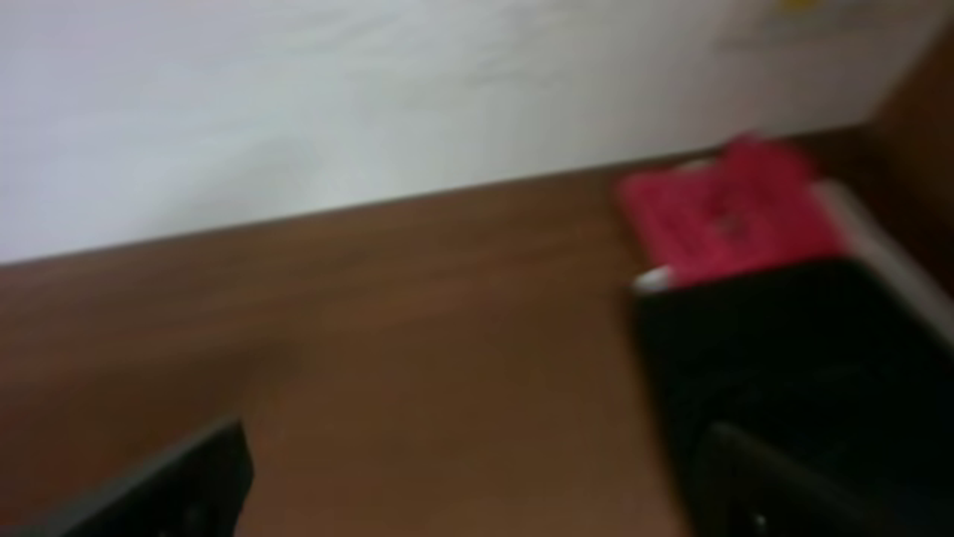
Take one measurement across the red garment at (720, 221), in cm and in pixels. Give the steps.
Real size ≈ 16.7 cm
Opposite edges: (647, 247), (810, 190)
Apparent size = sqrt((810 - 647)^2 + (247 - 190)^2) = 173 px
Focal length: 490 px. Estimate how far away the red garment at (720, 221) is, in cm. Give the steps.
Depth = focal length * real size / apparent size = 490 * 16.7 / 173 = 47.3 cm
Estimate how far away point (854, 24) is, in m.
0.454
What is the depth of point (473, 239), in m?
0.490
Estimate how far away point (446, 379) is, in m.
0.413
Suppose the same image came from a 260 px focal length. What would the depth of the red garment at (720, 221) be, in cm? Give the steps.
Depth = focal length * real size / apparent size = 260 * 16.7 / 173 = 25.1 cm
